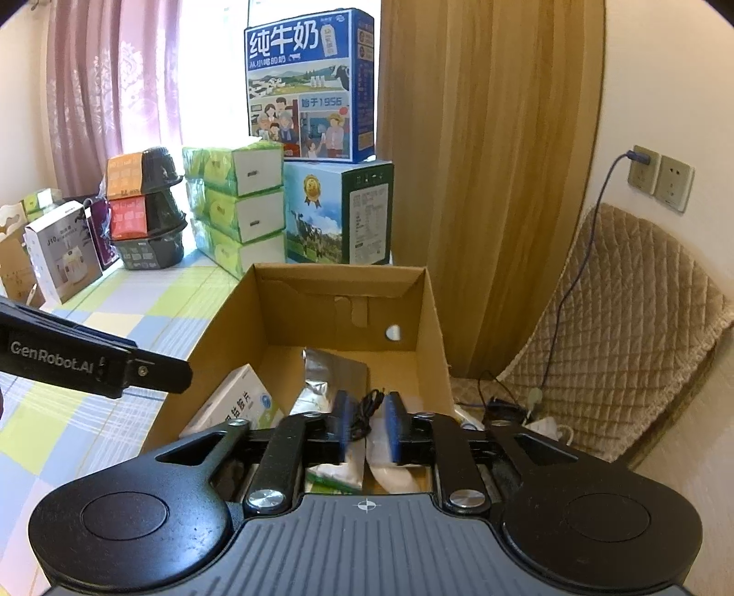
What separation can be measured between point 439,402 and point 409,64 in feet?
1.994

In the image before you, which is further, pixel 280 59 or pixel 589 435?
pixel 589 435

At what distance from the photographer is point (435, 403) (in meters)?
0.296

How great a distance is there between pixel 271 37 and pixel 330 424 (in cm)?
64.3

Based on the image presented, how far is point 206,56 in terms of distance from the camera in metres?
1.124

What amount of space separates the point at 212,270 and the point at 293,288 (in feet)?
1.110

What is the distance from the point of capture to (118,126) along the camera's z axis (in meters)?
1.178

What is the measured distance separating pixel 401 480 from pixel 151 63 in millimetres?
1853

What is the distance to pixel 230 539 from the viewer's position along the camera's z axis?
0.045 m

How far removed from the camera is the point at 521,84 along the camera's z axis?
53.2 cm

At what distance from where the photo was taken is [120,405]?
36.8 centimetres

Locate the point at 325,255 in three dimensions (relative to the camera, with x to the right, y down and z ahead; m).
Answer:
(-0.071, -0.109, 0.603)

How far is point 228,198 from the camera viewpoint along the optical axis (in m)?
0.520

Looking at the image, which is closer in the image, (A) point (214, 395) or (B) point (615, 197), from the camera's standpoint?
(A) point (214, 395)

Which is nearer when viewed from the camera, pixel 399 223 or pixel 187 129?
pixel 399 223

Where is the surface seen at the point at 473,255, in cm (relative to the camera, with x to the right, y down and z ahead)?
(25.4, -14.5, 77.0)

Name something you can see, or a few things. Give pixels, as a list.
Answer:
- black cable (367, 408)

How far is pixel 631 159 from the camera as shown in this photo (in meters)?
0.447
